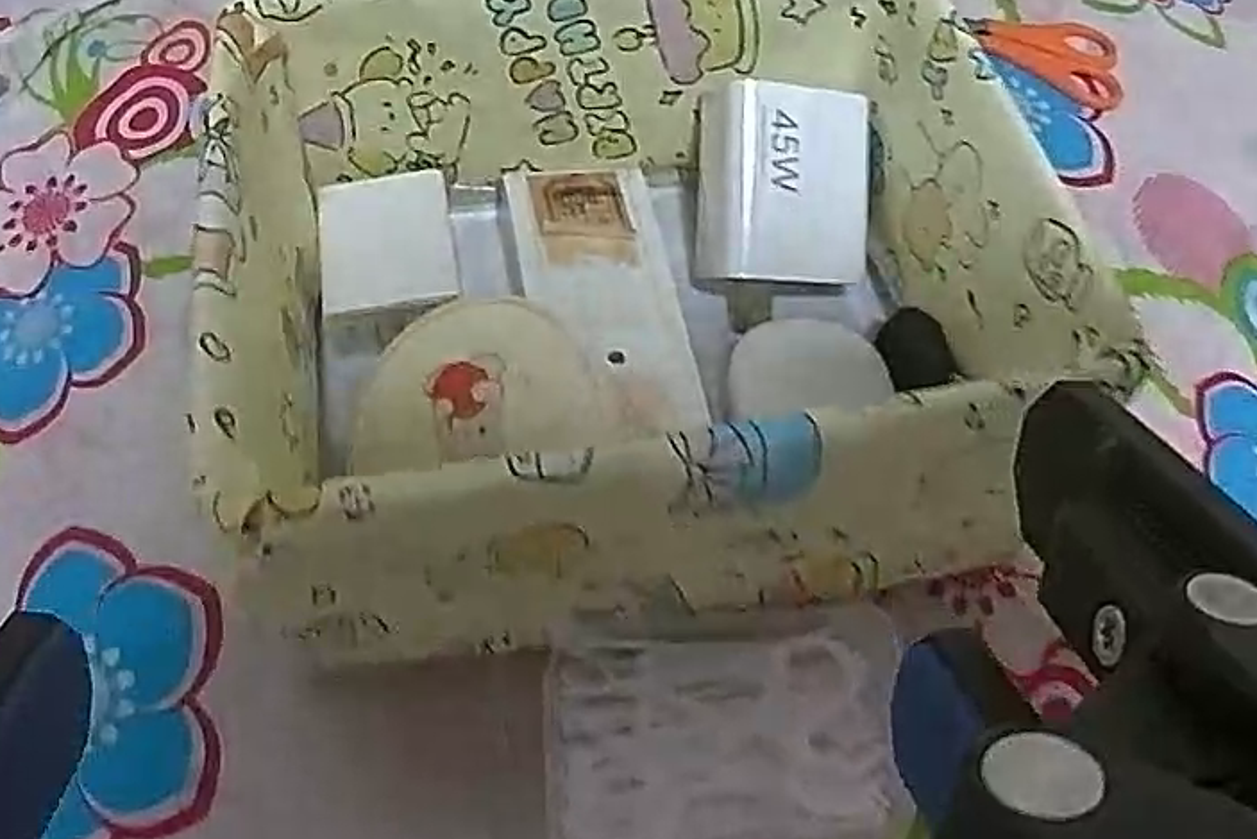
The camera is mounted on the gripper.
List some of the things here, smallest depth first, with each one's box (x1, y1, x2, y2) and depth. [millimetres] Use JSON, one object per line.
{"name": "round beige compact", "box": [349, 299, 613, 476], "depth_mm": 279}
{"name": "white power adapter", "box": [696, 79, 869, 288], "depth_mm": 295}
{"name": "white power adapter", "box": [316, 168, 463, 329], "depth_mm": 310}
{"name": "orange scissors", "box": [976, 21, 1123, 116], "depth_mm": 398}

